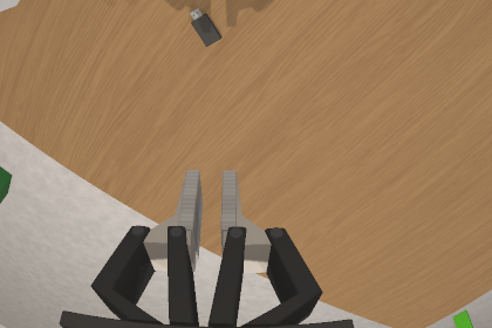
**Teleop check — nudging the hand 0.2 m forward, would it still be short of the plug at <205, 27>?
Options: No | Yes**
No

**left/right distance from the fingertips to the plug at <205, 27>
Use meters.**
left by 0.011 m

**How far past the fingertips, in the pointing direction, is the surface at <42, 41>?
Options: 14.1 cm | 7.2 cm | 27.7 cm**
14.1 cm

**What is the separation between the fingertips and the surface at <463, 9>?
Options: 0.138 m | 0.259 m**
0.259 m

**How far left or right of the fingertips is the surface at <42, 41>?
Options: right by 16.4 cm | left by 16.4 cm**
left by 16.4 cm

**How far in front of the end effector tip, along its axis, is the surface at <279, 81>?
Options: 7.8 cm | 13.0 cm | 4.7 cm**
13.0 cm

